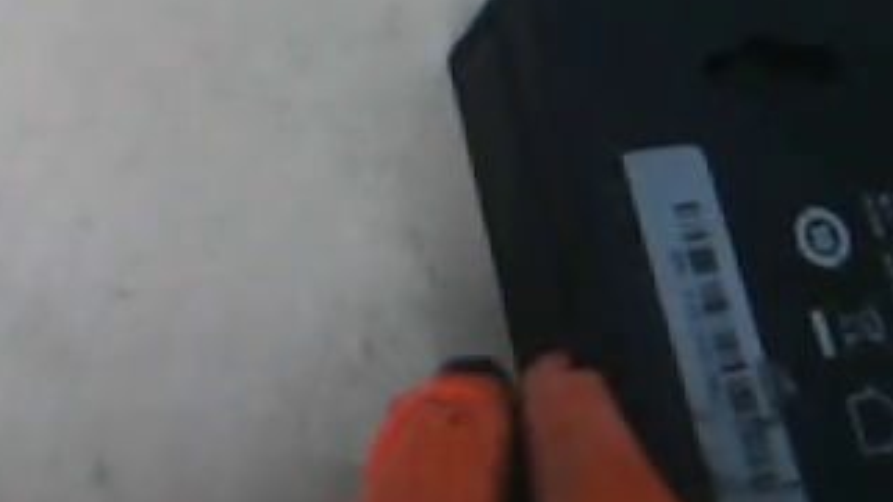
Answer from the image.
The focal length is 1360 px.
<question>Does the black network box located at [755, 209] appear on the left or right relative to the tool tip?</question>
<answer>right</answer>
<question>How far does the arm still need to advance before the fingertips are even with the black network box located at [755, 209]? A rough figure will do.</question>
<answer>2 cm</answer>
